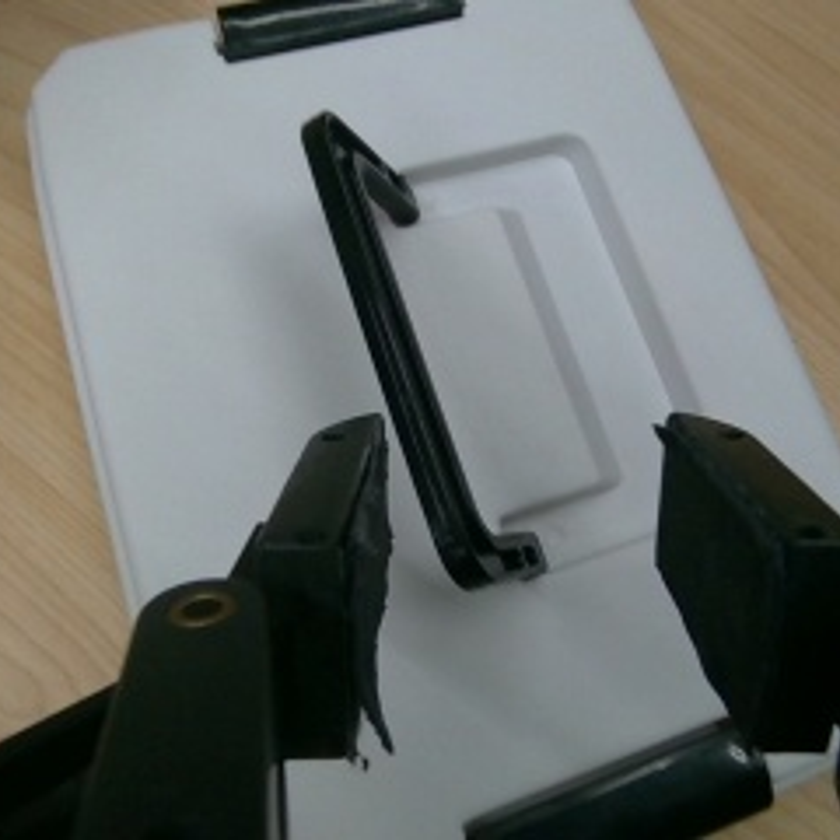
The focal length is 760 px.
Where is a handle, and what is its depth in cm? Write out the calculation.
Location: (407, 369)
Endpoints: (329, 113), (500, 580)
Apparent span = √((500 − 329)² + (580 − 113)²) = 497 px
Real span ≈ 10.3 cm
Distance from the camera = focal length × real span ÷ apparent span = 760 × 10.3 ÷ 497 = 15.8 cm
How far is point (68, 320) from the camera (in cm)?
18.5
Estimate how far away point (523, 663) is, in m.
0.169
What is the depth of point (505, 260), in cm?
19.9
